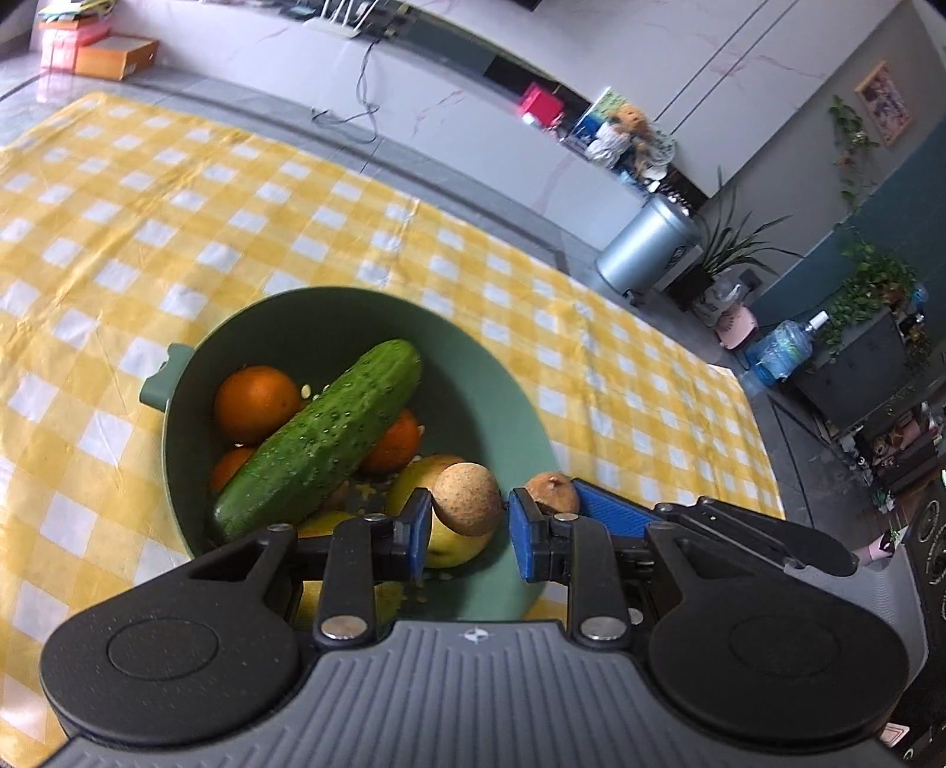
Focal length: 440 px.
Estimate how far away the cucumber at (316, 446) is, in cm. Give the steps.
Actual size ≈ 3.7 cm
Endpoints: (289, 420), (348, 476)
Size in pixels = √((348 − 289)² + (476 − 420)²) = 81 px
Distance = focal length × actual size ÷ size in pixels = 440 × 3.7 ÷ 81 = 20.1 cm
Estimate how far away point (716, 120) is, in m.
1.464
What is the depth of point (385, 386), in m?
0.220
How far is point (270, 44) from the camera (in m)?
1.069
